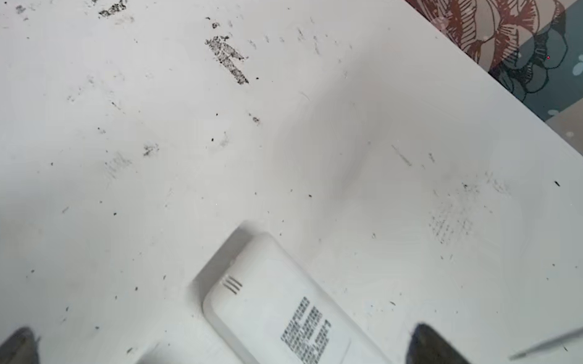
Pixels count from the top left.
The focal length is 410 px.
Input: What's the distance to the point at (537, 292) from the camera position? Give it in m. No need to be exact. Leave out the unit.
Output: 0.36
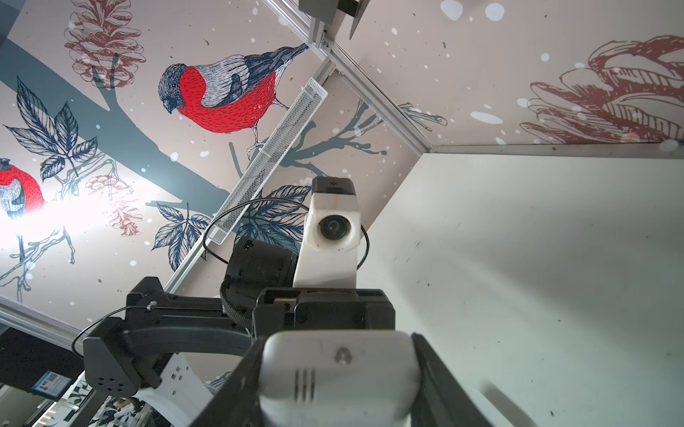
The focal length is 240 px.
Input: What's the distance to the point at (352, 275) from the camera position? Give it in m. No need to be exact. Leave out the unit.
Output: 0.17
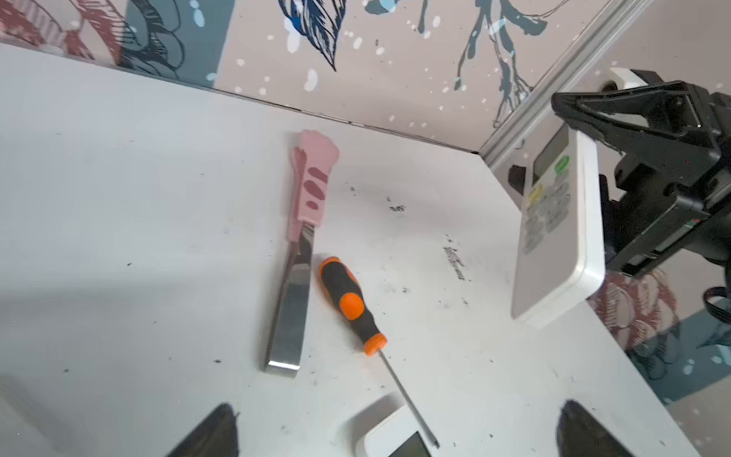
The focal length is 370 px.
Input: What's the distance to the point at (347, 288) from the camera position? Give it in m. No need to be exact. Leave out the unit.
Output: 0.30
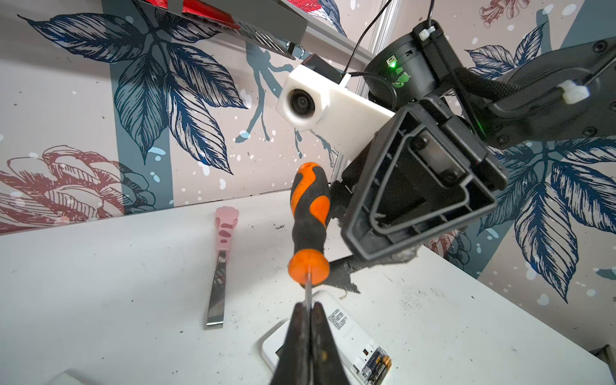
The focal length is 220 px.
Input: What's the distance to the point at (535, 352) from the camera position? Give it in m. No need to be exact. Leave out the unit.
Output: 0.37
